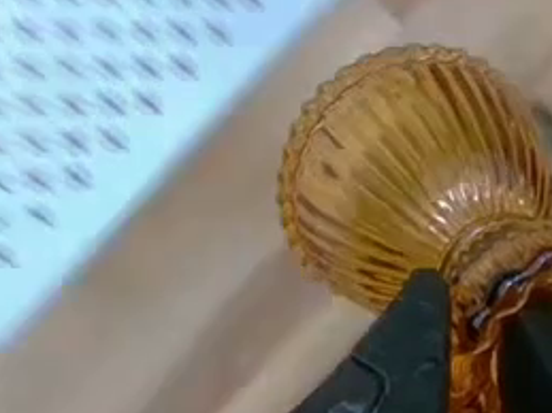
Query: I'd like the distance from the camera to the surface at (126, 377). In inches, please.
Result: 15.4 in
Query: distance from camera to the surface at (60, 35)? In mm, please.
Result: 225 mm
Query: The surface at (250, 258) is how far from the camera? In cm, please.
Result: 39.6 cm
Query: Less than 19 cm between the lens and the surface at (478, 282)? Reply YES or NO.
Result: YES
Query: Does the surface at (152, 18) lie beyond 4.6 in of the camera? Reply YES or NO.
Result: YES
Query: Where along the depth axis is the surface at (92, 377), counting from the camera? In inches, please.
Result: 15.3 in
